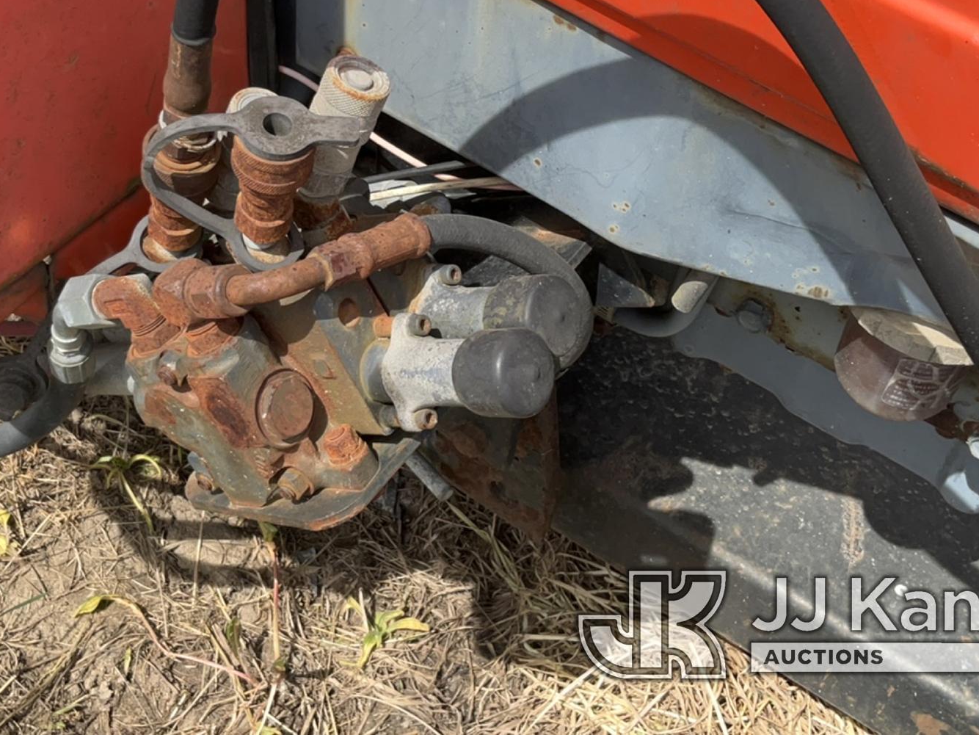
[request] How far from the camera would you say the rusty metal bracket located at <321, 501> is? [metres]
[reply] 1.311 metres
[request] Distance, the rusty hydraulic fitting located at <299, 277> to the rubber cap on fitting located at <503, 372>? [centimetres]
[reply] 13.6 centimetres
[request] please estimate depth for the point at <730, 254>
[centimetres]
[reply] 125.9 centimetres
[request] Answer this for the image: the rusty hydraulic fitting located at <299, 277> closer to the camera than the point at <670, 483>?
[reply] yep
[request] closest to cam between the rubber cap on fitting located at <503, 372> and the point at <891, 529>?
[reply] the rubber cap on fitting located at <503, 372>
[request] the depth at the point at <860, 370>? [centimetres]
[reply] 131.9 centimetres
